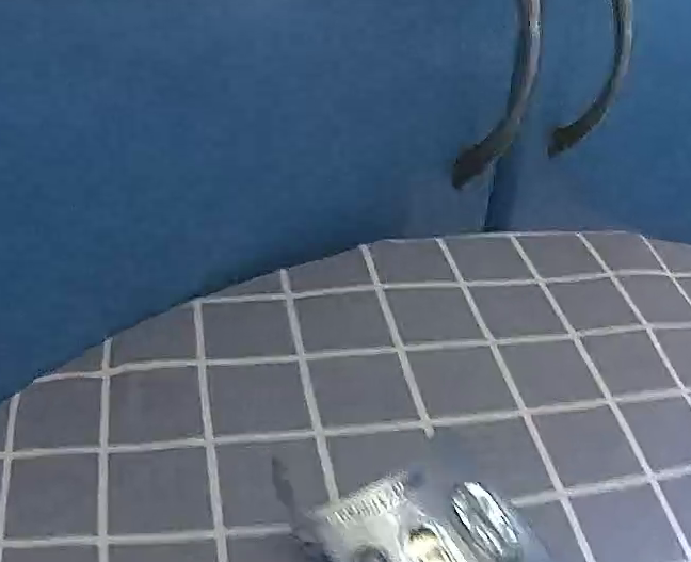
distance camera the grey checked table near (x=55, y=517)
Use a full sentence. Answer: In this image, the depth of the grey checked table near (x=55, y=517) is roughly 13.4 cm.
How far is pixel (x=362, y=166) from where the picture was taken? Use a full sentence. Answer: Along the camera's viewing axis, pixel (x=362, y=166) is 22.1 cm out.
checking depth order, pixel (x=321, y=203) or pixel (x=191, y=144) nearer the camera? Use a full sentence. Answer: Out of pixel (x=321, y=203) and pixel (x=191, y=144), closest to the camera is pixel (x=191, y=144).
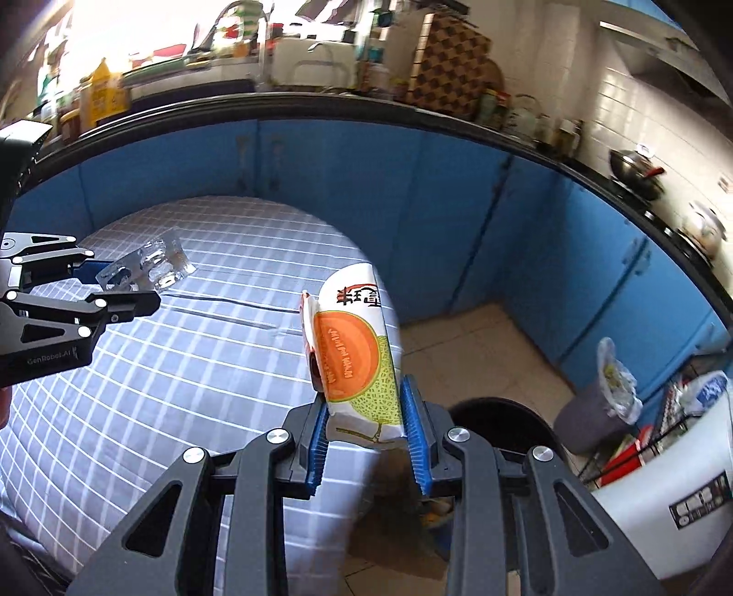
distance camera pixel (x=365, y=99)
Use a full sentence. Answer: In this image, the depth of pixel (x=365, y=99) is roughly 48.4 cm.
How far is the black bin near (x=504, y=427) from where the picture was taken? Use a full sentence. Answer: Along the camera's viewing axis, the black bin near (x=504, y=427) is 33.7 cm out.
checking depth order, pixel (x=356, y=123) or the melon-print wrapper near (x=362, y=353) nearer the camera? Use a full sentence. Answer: Out of pixel (x=356, y=123) and the melon-print wrapper near (x=362, y=353), closest to the camera is the melon-print wrapper near (x=362, y=353).
